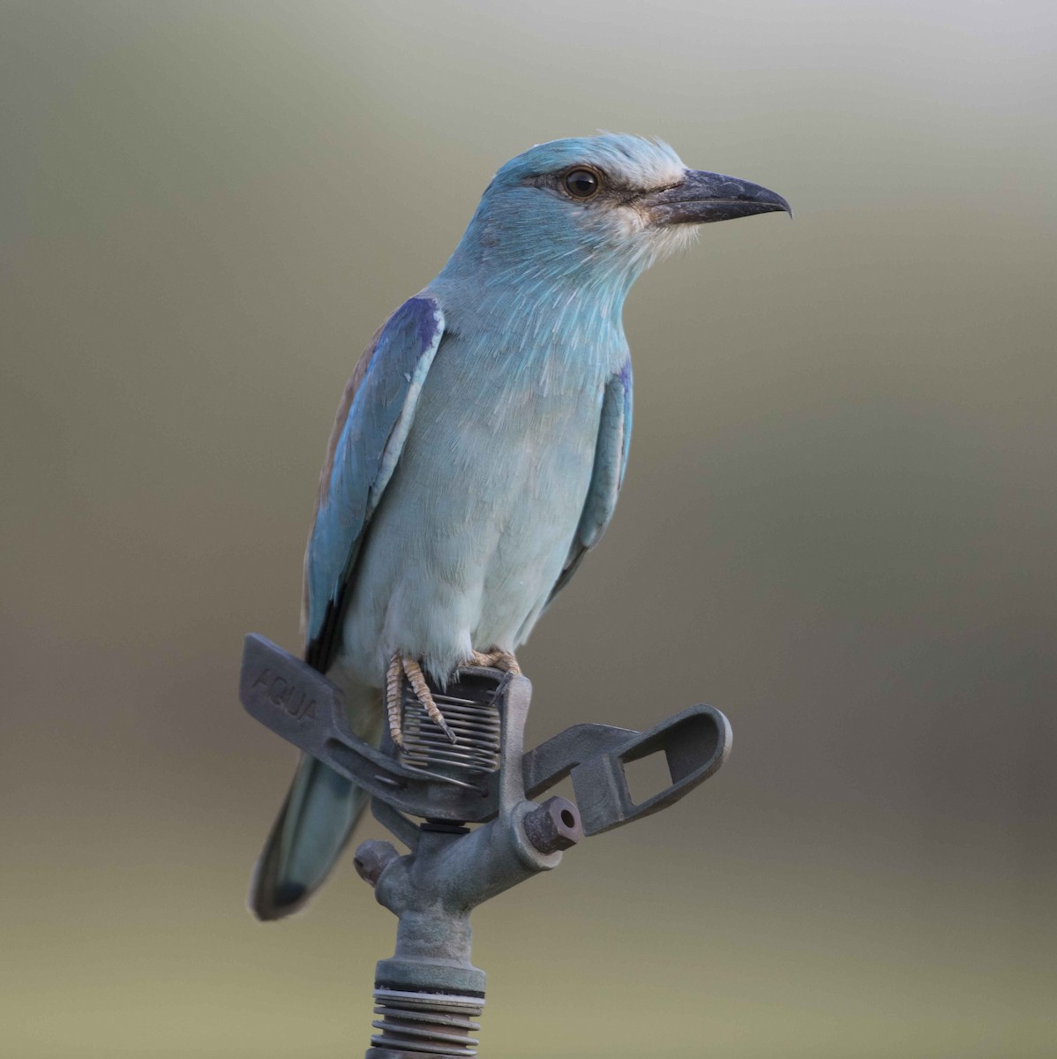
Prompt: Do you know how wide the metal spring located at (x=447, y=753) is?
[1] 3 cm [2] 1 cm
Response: 1

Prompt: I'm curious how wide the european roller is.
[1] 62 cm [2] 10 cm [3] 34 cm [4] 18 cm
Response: 2

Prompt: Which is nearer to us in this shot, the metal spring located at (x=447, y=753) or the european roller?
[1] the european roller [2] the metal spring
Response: 2

